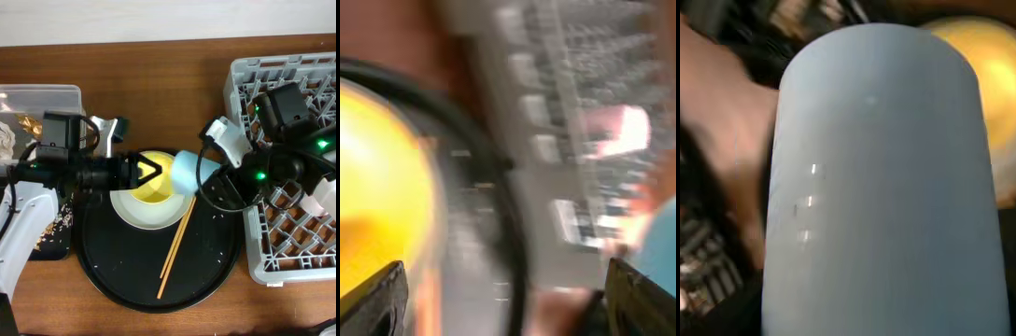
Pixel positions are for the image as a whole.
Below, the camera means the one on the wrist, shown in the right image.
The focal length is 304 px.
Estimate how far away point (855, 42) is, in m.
0.078
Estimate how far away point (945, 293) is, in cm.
6.1
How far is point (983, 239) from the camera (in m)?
0.073
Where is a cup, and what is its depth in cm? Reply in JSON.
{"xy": [882, 187], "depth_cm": 6.5}
